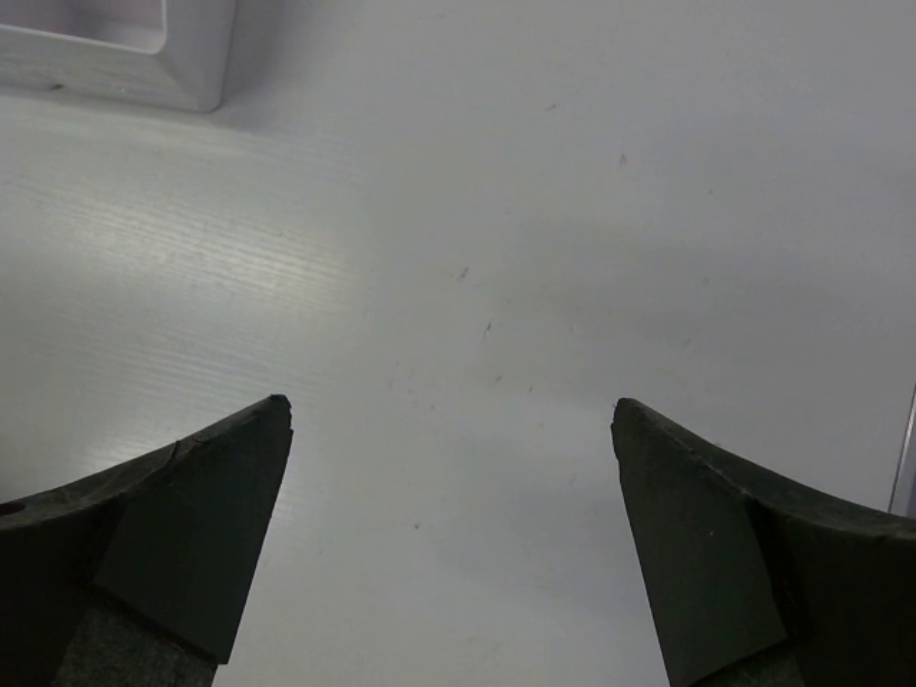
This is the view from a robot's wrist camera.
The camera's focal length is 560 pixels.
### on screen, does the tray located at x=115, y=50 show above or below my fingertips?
In the photo, the tray located at x=115, y=50 is above the fingertips.

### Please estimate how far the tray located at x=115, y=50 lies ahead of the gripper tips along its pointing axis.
Along the tool axis, the tray located at x=115, y=50 sits beyond the tool tip by 0.19 m.

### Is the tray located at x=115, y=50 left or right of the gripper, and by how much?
The left/right gap between the gripper fingers and the tray located at x=115, y=50 measures 0.17 m to the left.

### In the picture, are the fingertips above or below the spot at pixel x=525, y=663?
In the picture, the fingertips are above the spot at pixel x=525, y=663.

